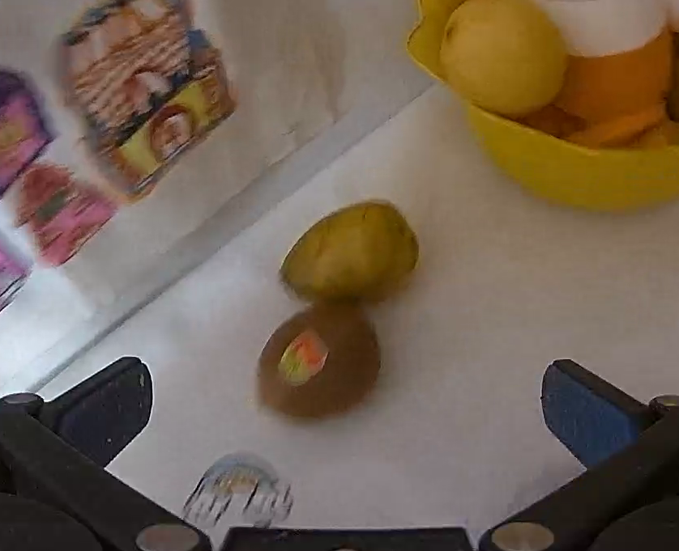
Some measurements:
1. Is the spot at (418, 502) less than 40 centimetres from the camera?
yes
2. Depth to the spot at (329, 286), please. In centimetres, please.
about 30.1 centimetres
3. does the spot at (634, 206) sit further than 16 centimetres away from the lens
yes
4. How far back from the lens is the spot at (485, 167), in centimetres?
about 36.2 centimetres
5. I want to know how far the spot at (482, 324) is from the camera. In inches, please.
about 12.4 inches
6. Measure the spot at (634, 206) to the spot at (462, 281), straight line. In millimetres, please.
about 106 millimetres
